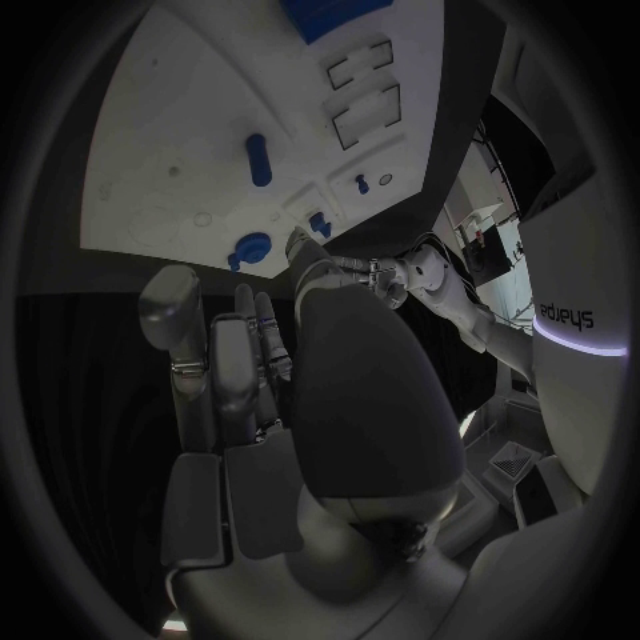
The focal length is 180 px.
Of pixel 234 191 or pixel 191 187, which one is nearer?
pixel 191 187

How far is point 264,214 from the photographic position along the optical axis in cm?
22.4

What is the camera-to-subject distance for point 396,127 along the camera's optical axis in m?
0.15

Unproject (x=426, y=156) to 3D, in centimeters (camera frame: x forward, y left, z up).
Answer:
(20.1, -16.8, 19.9)

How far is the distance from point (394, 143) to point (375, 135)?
0.03 metres

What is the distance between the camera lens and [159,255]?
18.6 cm

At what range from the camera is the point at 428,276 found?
0.34m

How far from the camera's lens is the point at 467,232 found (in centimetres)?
125.0

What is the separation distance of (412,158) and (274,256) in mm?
281

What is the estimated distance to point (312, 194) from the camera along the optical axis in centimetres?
22.2

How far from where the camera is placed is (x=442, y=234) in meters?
1.29

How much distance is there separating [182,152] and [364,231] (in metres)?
0.37

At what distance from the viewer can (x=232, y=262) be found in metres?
0.28

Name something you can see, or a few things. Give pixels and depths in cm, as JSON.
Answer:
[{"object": "blue peg", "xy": [259, 159], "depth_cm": 11.4}]

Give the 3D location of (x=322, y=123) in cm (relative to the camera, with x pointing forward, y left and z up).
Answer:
(13.4, -0.6, 15.1)

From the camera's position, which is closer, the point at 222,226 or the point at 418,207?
the point at 222,226

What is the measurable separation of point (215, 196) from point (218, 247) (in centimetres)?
10.1

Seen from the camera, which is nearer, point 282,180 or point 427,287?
point 282,180
